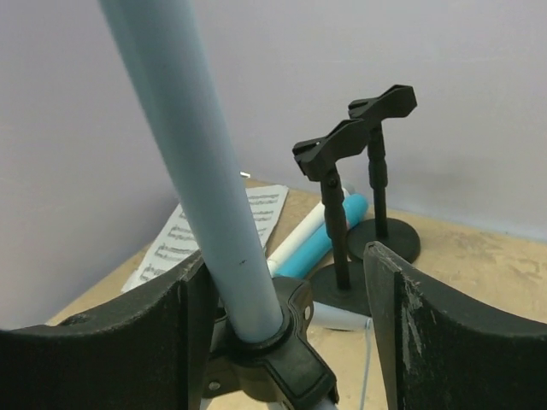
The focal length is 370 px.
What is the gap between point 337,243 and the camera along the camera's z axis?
1.412 feet

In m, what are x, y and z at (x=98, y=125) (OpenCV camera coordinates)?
(-0.284, -0.130, 0.624)

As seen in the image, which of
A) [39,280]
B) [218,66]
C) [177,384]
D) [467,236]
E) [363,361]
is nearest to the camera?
[177,384]

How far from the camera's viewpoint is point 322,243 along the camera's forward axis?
0.546 m

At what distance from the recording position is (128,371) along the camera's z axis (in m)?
0.069

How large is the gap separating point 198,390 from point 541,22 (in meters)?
0.504

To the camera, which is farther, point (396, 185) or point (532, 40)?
point (396, 185)

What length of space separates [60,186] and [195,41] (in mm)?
602

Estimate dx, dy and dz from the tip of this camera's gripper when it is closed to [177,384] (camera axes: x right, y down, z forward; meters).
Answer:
(-0.033, 0.028, -0.054)

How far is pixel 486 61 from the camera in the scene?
450 mm

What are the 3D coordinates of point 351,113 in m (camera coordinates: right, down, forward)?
(0.093, -0.109, 0.437)

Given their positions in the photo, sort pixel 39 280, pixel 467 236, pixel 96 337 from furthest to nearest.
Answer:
pixel 39 280 → pixel 467 236 → pixel 96 337

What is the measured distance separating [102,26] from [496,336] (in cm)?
69.1

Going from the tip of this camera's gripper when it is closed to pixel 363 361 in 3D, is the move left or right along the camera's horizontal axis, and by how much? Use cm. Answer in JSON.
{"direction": "right", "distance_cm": 9.3}

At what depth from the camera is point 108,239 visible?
0.675 meters

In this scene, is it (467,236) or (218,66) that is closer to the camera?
(467,236)

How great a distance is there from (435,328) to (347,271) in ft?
1.293

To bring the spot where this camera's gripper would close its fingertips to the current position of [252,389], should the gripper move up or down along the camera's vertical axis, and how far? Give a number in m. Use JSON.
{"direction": "down", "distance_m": 0.048}

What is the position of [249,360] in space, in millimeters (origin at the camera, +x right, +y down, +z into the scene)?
(-8, 53, 126)

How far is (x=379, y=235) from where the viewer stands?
53.8 cm

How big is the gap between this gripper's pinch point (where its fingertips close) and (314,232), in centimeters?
42.2

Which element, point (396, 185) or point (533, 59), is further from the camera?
point (396, 185)

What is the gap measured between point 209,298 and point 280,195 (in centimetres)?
60.0

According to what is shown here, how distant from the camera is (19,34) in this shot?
0.518 meters

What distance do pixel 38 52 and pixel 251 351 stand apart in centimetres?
58.4

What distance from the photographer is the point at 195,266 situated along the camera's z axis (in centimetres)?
11.6

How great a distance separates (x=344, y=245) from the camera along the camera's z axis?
1.424ft
